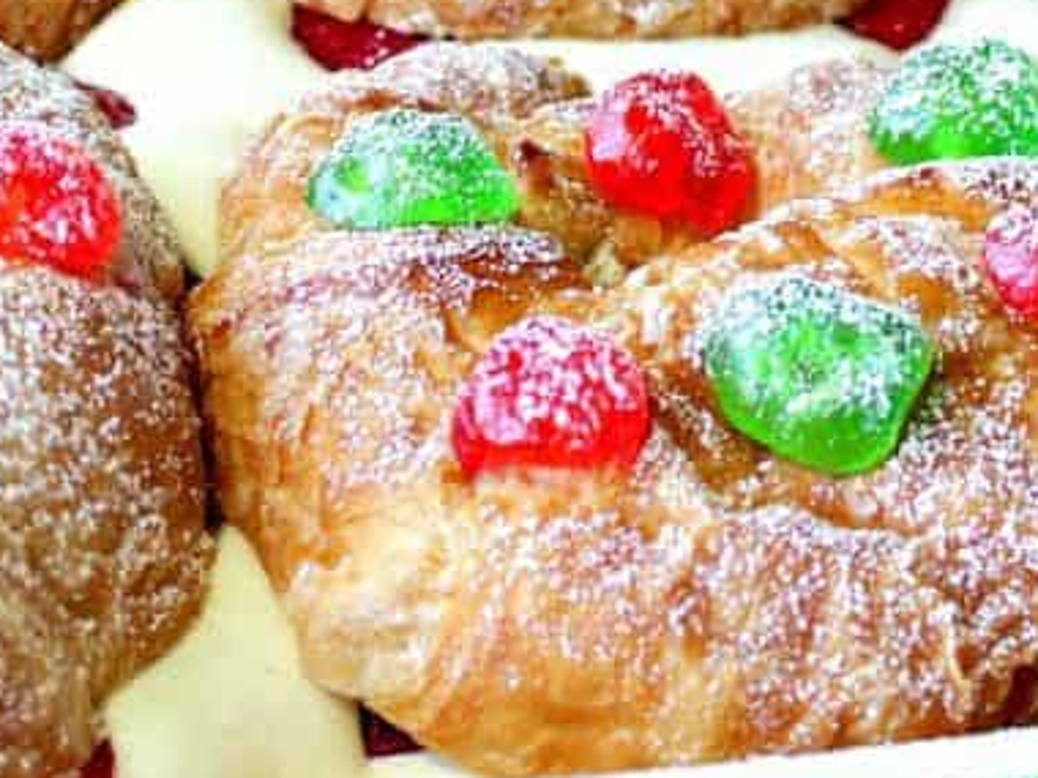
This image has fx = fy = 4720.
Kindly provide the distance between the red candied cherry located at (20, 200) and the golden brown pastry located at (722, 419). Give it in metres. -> Roughly 0.082m
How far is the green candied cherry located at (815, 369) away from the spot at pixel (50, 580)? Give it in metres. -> Roughly 0.086m
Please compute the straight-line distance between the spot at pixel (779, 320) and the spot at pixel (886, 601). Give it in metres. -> Roughly 0.033m
